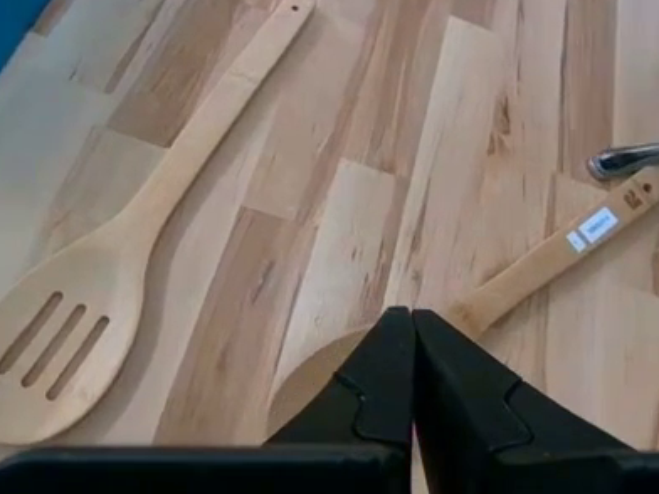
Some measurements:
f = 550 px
1. Guess how far the labelled spoon at 574,244 is from the lens. A rough figure will do. Tell me briefly.
Roughly 32 centimetres.
2. Guess how far the slotted spoon at 69,338 is from the lens. A rough figure will do. Tell me briefly.
Roughly 25 centimetres.
3. Guess how far pixel 369,182 is from the lens. A rough figure will do. Tell me briefly.
Roughly 32 centimetres.
4. Guess how far pixel 437,145 is from the lens. A rough figure will do. Tell me briefly.
Roughly 34 centimetres.
5. Guess how far pixel 627,360 is from the lens. A rough figure will do. Tell me briefly.
Roughly 30 centimetres.
